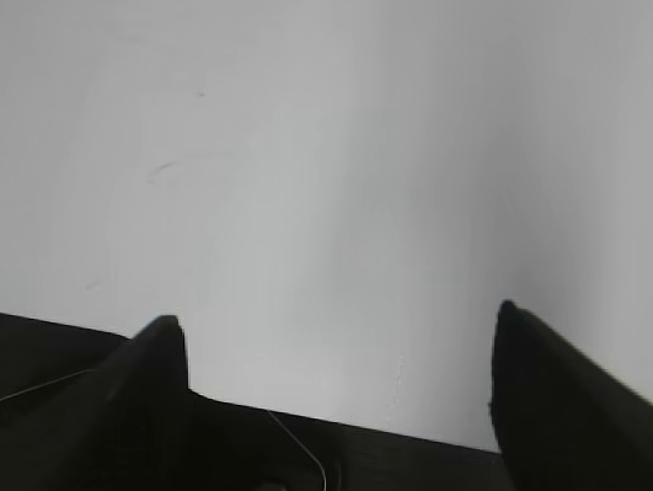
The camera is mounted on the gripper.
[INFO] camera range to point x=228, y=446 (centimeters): 32.7
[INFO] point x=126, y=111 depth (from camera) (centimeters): 34.8
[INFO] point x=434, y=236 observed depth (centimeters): 32.7
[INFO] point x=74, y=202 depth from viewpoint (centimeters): 34.2
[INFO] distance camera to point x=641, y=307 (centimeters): 31.5
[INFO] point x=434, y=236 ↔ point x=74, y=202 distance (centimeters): 20.1
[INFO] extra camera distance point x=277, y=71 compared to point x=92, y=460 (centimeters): 26.6
